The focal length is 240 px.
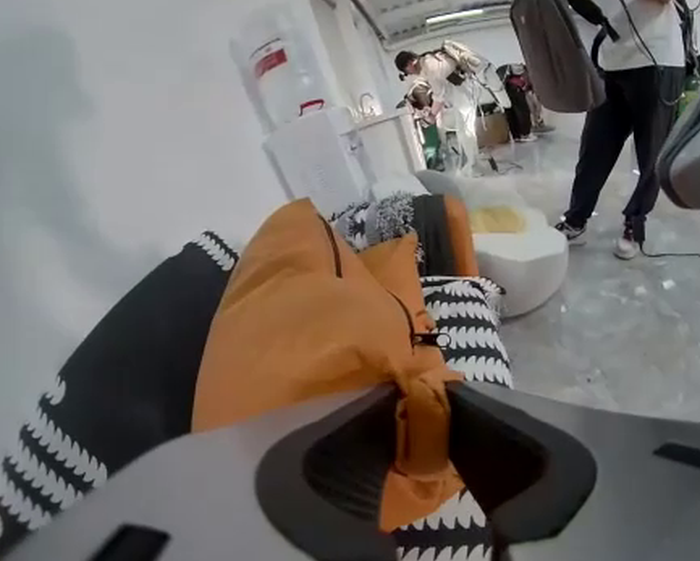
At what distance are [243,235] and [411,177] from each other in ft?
2.477

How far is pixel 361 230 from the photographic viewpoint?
1.550 feet

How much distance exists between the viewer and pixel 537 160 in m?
1.714

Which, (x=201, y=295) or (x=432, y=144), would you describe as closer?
(x=201, y=295)

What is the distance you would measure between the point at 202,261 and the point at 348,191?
0.555 m

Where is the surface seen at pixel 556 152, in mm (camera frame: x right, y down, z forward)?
(2025, -1314, 1698)

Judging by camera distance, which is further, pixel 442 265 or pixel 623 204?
pixel 623 204

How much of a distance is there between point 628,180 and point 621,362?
1561mm

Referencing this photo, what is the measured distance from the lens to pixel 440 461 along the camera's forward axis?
9.1 centimetres

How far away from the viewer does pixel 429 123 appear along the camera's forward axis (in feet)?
7.478

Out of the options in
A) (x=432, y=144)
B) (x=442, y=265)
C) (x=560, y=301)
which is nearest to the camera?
(x=442, y=265)

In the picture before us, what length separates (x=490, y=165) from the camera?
181.1 cm

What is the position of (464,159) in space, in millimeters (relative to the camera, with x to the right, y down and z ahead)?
(1034, -1154, 1955)

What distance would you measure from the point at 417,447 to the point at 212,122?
3.113 ft

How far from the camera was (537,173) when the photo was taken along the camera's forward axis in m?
1.510

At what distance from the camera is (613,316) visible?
1.662 ft

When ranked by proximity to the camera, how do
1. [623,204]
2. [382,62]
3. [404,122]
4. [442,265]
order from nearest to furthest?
[442,265] < [623,204] < [404,122] < [382,62]

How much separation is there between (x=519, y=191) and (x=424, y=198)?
150.1 cm

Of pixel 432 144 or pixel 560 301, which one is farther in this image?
pixel 432 144

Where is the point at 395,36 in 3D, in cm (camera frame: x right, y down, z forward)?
(58.7, -493.3, 358.9)

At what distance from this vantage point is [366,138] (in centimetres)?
166.5

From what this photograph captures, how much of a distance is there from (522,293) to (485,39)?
5.141 metres

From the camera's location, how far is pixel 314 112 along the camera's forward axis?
78.4 cm
